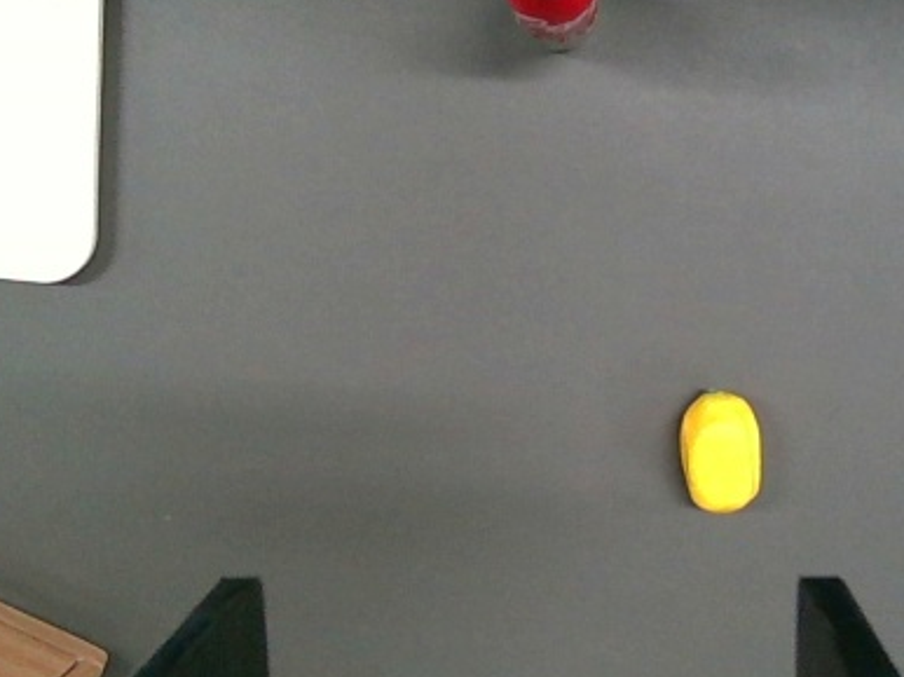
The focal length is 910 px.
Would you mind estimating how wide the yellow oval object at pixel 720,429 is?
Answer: 4.8 cm
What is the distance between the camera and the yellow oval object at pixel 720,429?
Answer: 56.9 cm
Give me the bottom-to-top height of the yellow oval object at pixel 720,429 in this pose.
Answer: 4.0 cm
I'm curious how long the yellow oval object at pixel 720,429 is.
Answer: 7.6 cm
